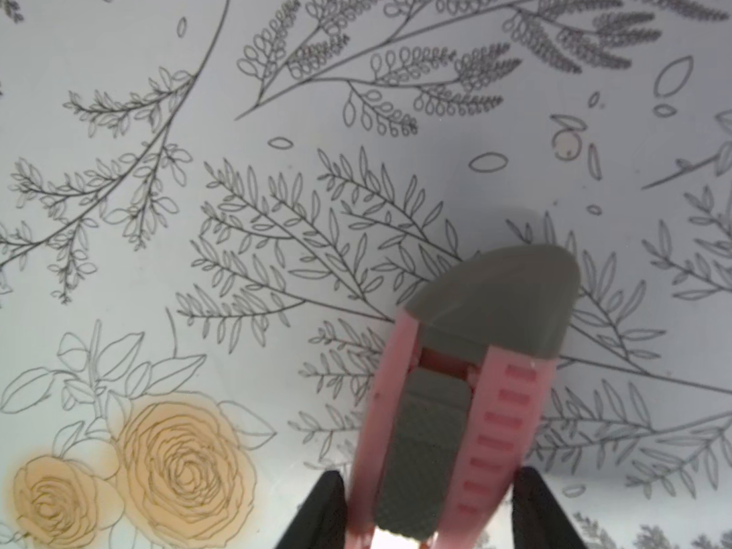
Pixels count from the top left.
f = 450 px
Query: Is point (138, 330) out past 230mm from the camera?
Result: no
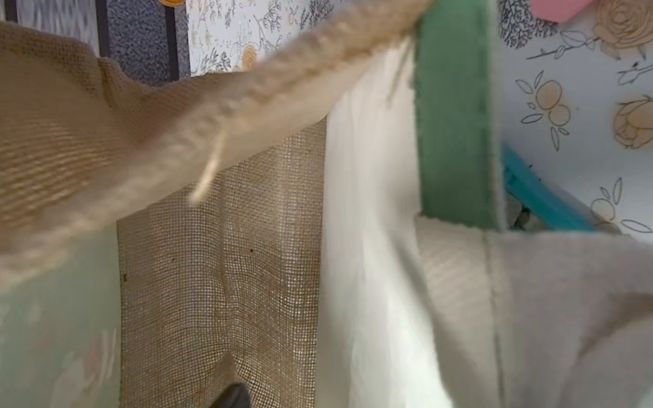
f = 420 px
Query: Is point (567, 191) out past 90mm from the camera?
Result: yes
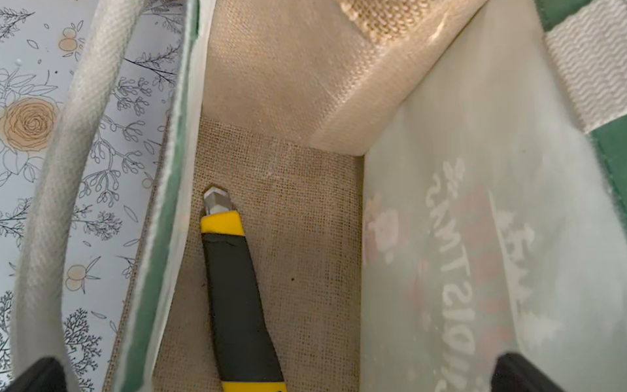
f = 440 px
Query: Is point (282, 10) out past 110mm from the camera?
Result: yes
